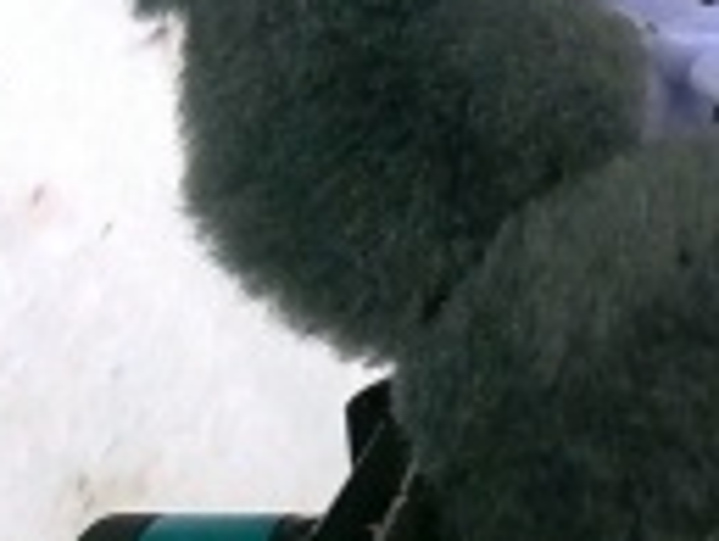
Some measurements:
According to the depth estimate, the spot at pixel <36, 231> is 32.4 cm from the camera.
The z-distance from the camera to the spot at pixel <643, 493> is 5.8 cm.
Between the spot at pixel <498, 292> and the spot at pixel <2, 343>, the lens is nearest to the spot at pixel <498, 292>.
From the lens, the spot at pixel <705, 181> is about 6.4 cm away.
